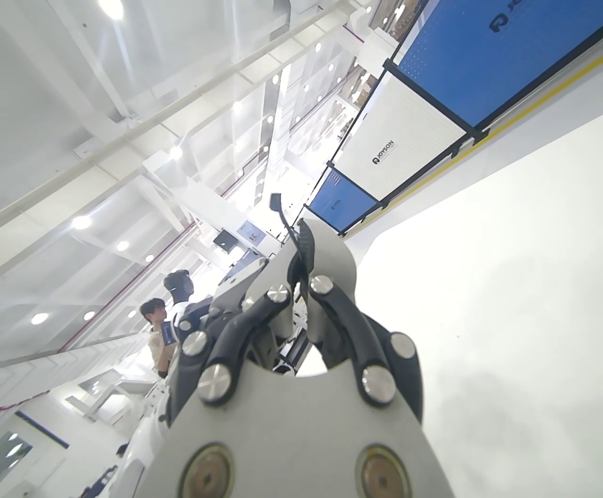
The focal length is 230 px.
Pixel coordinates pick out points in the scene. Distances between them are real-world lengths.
> Report the point-to-point distance between the spot at x=345, y=234 and the spot at x=262, y=68. Tell me briefly.
Approximately 6.39 m.
> Report the point-to-point distance between the spot at x=280, y=145 and the spot at x=527, y=122. Tell me briefly.
Approximately 7.78 m.
> Report the point-to-point distance between the spot at x=154, y=11 and the spot at x=83, y=375. Tell me briefly.
Approximately 9.79 m.
> depth of the spot at x=280, y=145
Tell me briefly.
The camera is 8.30 m from the spot at x=280, y=145.
> How far does the spot at x=527, y=122 lie from the point of view of this shot? Tell me briefly.
The spot at x=527, y=122 sits about 1.51 m away.
> Please tell me whether the spot at x=345, y=234 or the spot at x=80, y=306 is farther from the camera. Tell me briefly.
The spot at x=80, y=306 is the farther one.
> What distance separates the spot at x=262, y=68 from the camera? Tell me briefly.
Maybe 6.79 m.
> Give me the depth of the spot at x=83, y=375. Tell me briefly.
6.22 m or so.
